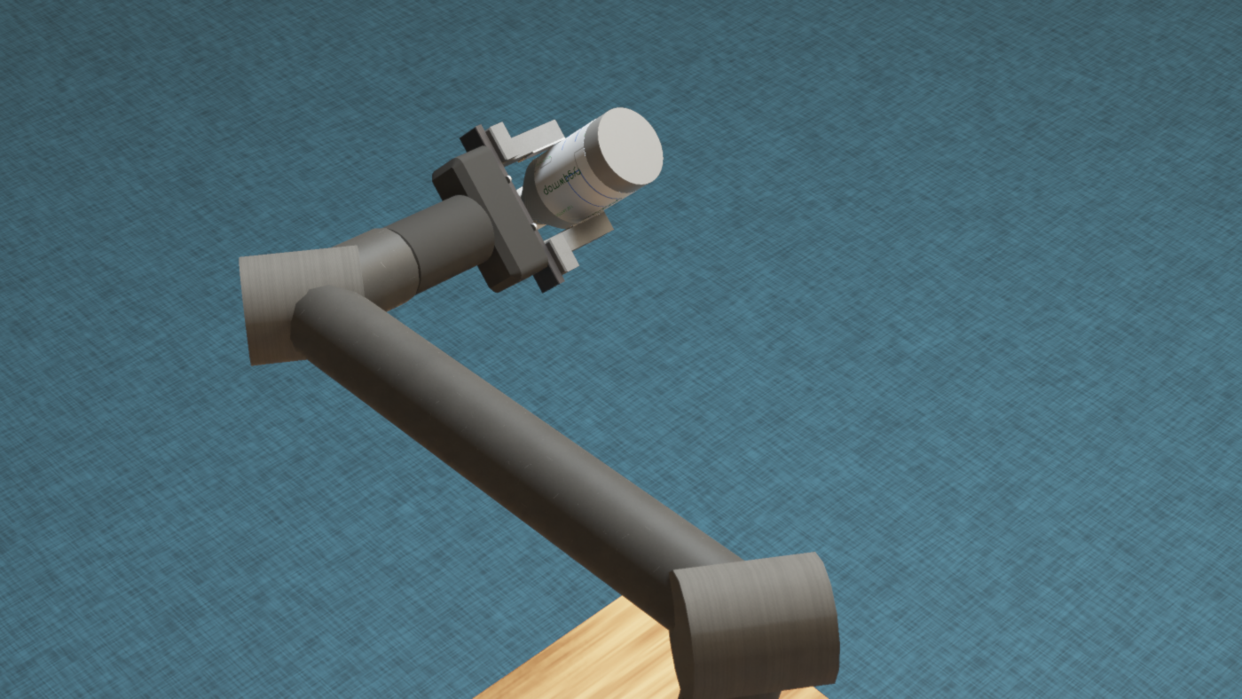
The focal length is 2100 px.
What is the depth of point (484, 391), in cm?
109.5
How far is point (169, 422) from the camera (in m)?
2.606
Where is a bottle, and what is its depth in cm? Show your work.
Pixel: (592, 169)
Opposite edges: (526, 208), (654, 131)
Apparent size = √((654 − 526)² + (208 − 131)²) = 149 px
Real size ≈ 9.9 cm
Depth = focal length × real size / apparent size = 2100 × 9.9 / 149 = 139.5 cm
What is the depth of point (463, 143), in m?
1.335
